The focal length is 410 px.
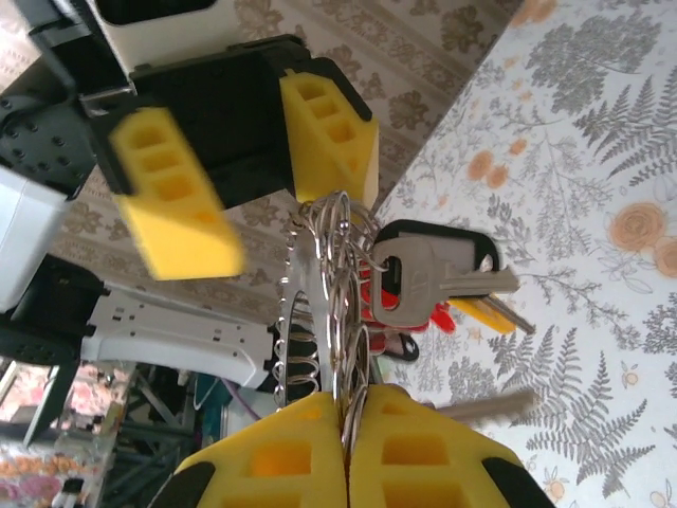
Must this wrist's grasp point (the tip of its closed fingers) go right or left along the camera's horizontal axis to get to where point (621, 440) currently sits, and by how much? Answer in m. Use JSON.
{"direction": "right", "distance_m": 0.192}

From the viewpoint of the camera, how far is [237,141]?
0.18 m

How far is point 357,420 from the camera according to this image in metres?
0.07

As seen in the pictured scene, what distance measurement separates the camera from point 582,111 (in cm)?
40.1

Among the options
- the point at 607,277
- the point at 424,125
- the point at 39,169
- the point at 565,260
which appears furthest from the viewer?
the point at 424,125

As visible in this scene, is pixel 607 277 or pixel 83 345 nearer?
pixel 607 277

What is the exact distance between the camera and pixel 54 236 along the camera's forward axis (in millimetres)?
305

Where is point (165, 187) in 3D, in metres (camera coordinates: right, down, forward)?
(-0.054, -0.020, 0.126)

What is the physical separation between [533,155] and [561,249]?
12.2 centimetres

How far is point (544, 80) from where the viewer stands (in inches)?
18.18

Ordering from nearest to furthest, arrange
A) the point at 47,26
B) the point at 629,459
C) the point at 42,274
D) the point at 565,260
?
the point at 47,26
the point at 629,459
the point at 565,260
the point at 42,274

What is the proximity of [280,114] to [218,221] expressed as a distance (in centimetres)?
6.6

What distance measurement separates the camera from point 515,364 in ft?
1.22

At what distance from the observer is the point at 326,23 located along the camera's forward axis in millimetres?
595

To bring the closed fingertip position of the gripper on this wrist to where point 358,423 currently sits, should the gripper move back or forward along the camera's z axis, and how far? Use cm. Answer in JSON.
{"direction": "back", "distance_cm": 2.0}

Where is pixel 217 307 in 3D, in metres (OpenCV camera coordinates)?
(-0.259, 0.112, 0.861)

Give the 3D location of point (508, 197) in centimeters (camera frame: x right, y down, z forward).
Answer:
(18.2, -6.2, 45.0)

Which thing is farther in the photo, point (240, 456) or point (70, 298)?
point (70, 298)

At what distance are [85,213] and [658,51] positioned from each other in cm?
79.2

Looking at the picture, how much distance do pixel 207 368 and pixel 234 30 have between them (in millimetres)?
391

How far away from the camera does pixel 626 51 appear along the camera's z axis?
0.38 meters

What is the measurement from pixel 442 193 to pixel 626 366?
31.8 centimetres

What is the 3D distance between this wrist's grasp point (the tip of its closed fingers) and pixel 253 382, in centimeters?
42.1

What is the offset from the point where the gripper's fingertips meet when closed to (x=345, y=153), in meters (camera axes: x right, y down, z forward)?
(0.000, -0.069, 0.047)

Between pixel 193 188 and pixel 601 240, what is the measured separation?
1.113 feet

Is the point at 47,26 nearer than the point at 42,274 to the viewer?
Yes

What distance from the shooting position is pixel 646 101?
13.69 inches
